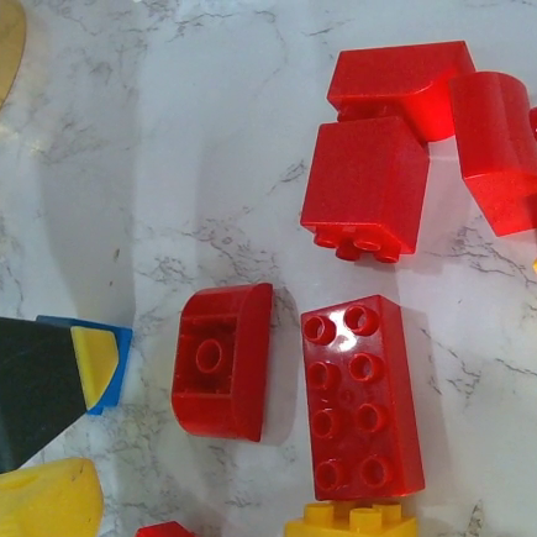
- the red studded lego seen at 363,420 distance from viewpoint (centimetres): 15.1
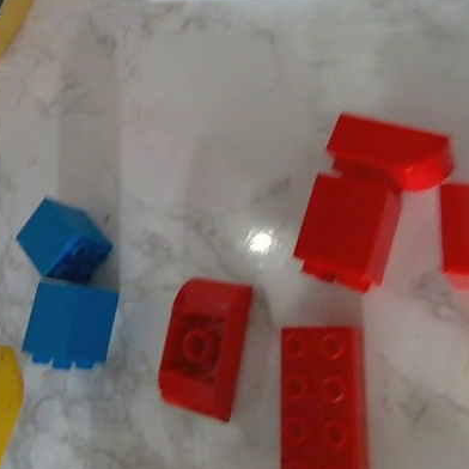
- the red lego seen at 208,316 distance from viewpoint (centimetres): 21.6
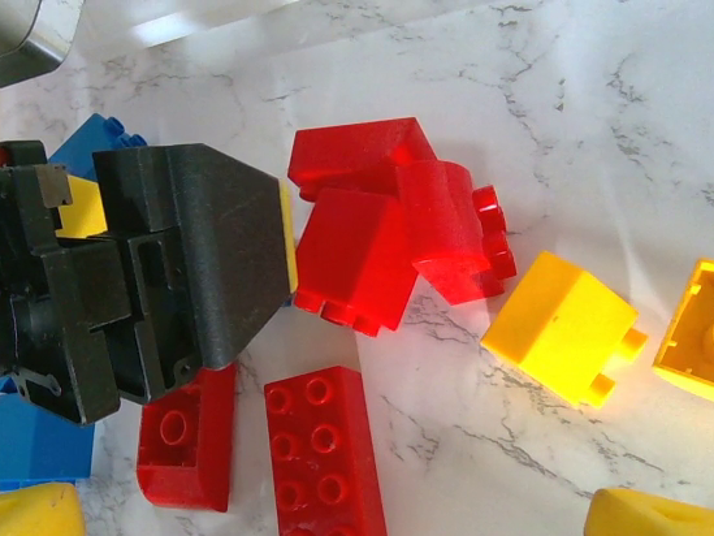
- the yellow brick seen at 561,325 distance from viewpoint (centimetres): 13.7
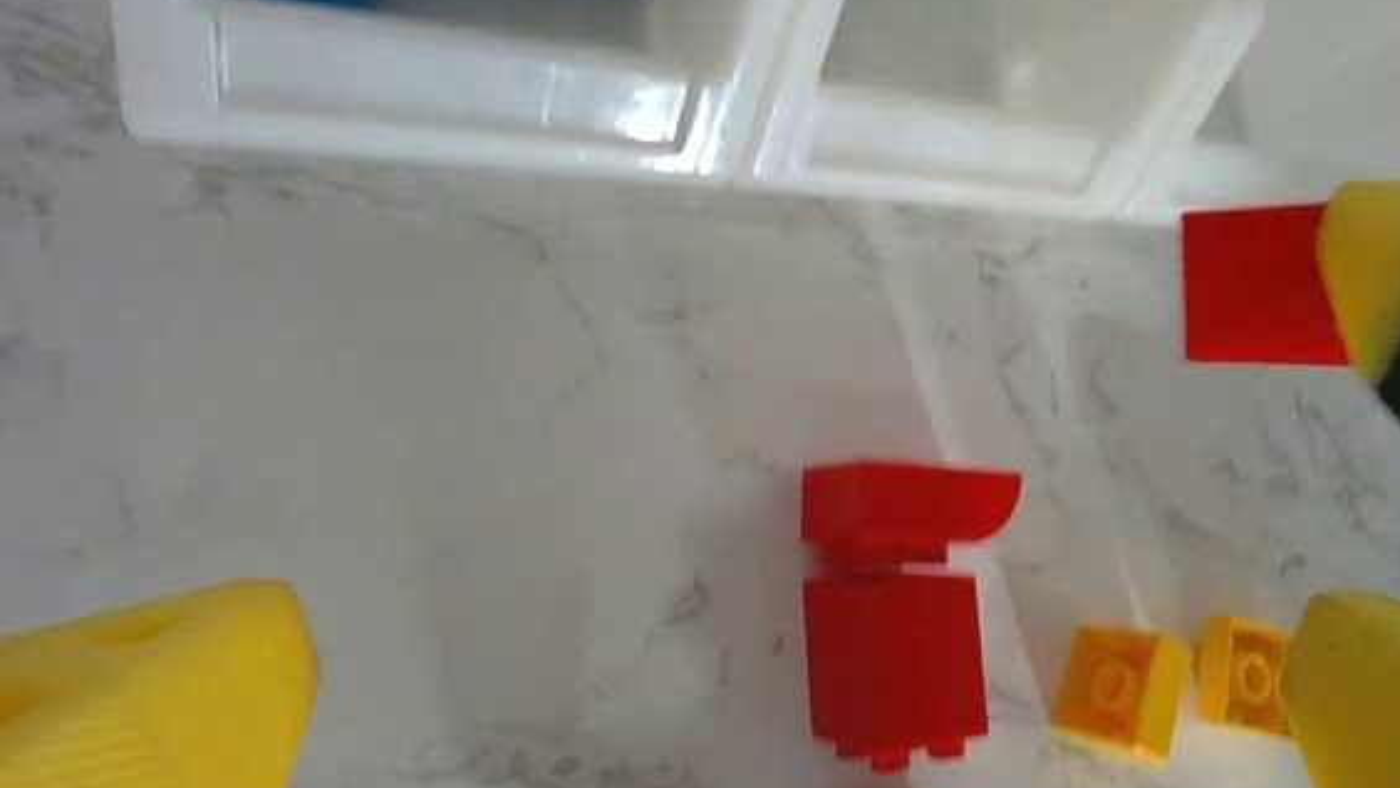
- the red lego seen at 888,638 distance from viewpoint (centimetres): 22.2
